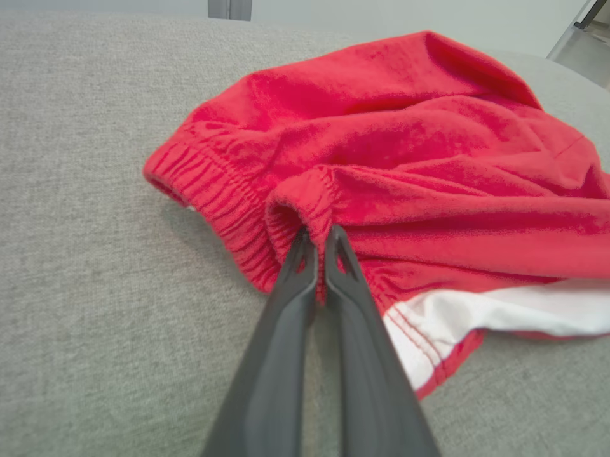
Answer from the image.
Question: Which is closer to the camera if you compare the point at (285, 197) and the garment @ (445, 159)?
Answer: The point at (285, 197).

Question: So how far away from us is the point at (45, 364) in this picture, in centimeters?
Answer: Approx. 9 cm.

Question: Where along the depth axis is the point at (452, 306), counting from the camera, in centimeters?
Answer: Approx. 11 cm.

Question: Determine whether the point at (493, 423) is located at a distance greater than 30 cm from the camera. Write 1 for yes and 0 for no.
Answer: 0

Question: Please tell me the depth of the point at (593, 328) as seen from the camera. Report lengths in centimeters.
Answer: Approx. 12 cm.

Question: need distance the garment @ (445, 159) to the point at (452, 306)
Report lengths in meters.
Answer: Approx. 0.06 m.

